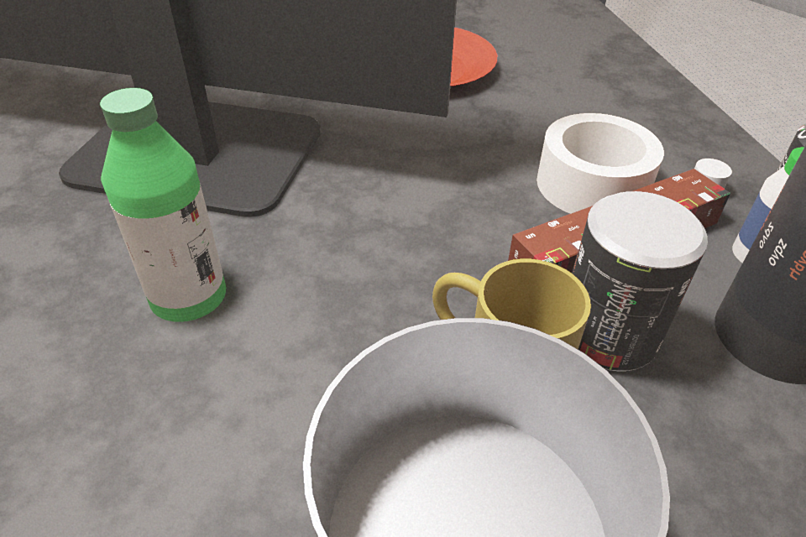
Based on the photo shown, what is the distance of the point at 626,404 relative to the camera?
1.065 feet

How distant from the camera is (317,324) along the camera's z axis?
1.582 ft

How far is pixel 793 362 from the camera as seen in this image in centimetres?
43.6

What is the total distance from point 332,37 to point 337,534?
14.88 inches

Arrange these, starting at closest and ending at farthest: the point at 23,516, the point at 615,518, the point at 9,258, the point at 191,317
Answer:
the point at 615,518
the point at 23,516
the point at 191,317
the point at 9,258

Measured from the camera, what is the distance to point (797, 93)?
2.575m

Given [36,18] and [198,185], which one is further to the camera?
[36,18]

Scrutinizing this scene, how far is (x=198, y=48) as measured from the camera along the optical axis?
557 millimetres

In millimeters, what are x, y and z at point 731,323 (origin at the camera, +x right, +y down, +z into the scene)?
(239, 40, 462)

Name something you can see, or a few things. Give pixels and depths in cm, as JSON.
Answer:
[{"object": "monitor", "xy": [244, 56], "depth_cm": 55.2}, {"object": "bottle", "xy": [160, 210], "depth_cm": 41.0}]

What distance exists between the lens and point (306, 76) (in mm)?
551

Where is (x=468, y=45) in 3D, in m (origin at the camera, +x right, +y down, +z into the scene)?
(0.083, -0.283, 0.805)

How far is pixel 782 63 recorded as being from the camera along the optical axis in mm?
2769

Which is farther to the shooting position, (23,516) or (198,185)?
(198,185)

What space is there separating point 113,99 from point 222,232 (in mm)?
187

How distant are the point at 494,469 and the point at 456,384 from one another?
5.7cm

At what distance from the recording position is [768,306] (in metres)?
0.425

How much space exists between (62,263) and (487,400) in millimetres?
367
